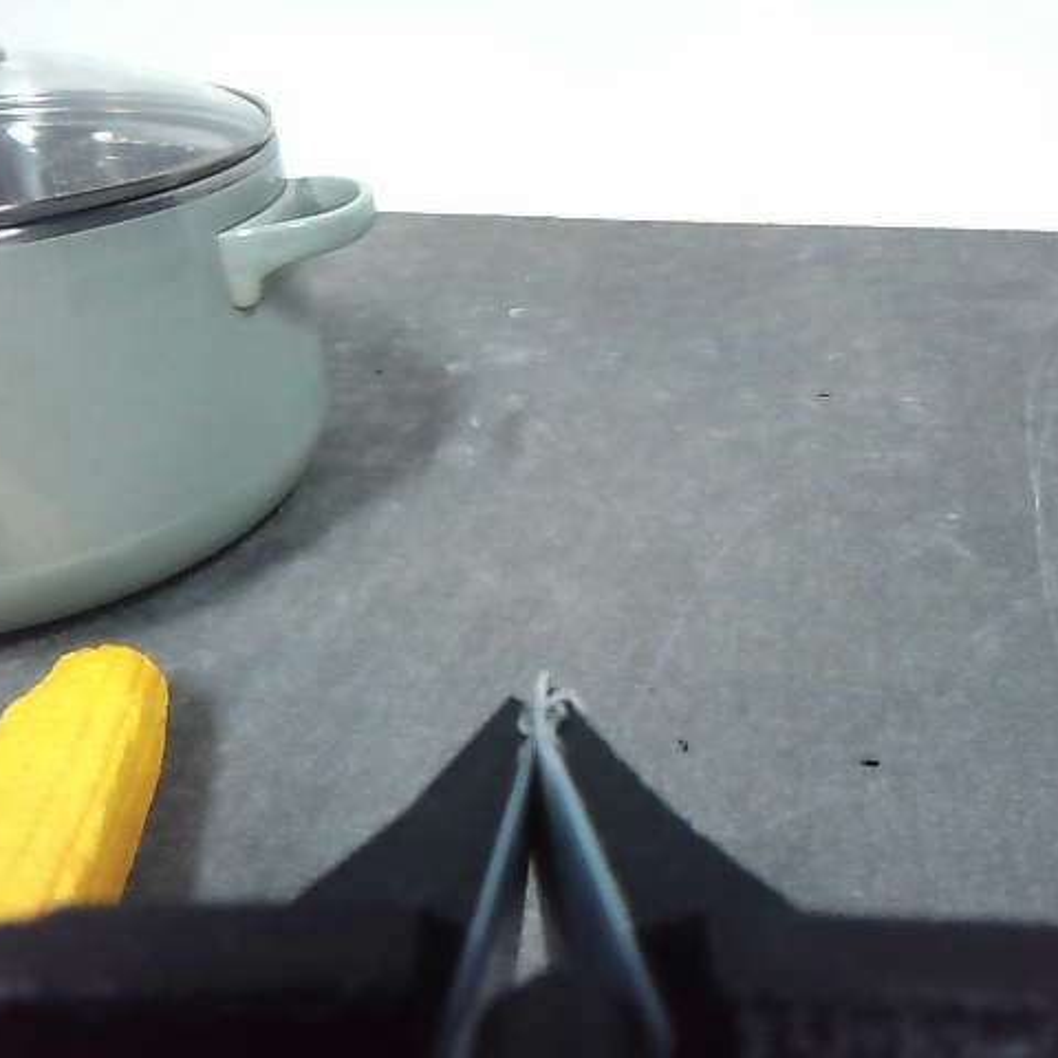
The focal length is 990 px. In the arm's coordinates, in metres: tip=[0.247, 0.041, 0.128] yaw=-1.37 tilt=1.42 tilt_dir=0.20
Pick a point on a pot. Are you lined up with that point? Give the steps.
Pot: at (42, 417)
Spot straight below the gripper: below the image
Error right in the image ≈ -0.141 m
Error up in the image ≈ 0.157 m
Image right, in the arm's axes = (cos(yaw), sin(yaw)) = (cos(-1.37), sin(-1.37)) = (0.199, -0.980)
Image up, in the arm's axes = (-sin(yaw), cos(yaw)) = (0.980, 0.199)
Move = error right · image right + error up · image up = -0.141 · (0.199, -0.980) + 0.157 · (0.980, 0.199) = (0.126, 0.169) m
Goal = tip + move = (0.247, 0.041) + (0.126, 0.169) = (0.373, 0.210) m
Length of the move = √(0.126² + 0.169²) = 0.211 m
Lined up (within 0.02 m)? 0.211 ≥ 0.02, so no
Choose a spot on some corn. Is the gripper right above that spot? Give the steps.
Corn: at (25, 829)
Spot straight below the gripper: below the image
Error right in the image ≈ -0.115 m
Error up in the image ≈ 0.057 m
Image right, in the arm's axes = (cos(yaw), sin(yaw)) = (cos(-1.37), sin(-1.37)) = (0.199, -0.980)
Image up, in the arm's axes = (-sin(yaw), cos(yaw)) = (0.980, 0.199)
Move = error right · image right + error up · image up = -0.115 · (0.199, -0.980) + 0.057 · (0.980, 0.199) = (0.033, 0.124) m
Goal = tip + move = (0.247, 0.041) + (0.033, 0.124) = (0.280, 0.165) m
Length of the move = √(0.033² + 0.124²) = 0.128 m
Lined up (within 0.02 m)? 0.128 ≥ 0.02, so no
